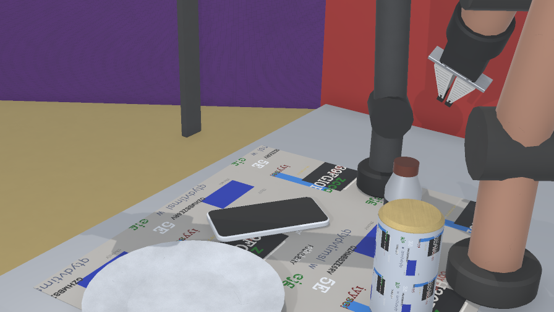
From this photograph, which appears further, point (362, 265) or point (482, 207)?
point (362, 265)

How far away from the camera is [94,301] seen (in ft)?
2.355

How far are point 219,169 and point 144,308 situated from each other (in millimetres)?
357

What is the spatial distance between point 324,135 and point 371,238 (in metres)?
0.340

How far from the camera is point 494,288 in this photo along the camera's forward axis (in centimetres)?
73.1

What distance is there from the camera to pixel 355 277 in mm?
793

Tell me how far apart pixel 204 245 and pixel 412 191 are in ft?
0.836

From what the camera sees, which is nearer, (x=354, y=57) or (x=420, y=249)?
(x=420, y=249)

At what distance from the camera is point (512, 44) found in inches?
42.61

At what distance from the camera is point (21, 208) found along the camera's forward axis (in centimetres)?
250.3

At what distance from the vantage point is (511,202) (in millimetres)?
710

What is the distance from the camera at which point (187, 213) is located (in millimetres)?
920

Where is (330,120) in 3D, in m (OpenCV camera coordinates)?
(0.097, -0.065, 1.246)

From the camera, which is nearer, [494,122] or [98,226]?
[494,122]

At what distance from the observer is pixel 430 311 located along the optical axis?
0.710 meters

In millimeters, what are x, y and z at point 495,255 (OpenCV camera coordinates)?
(236, 107, 738)

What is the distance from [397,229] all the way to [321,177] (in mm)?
371
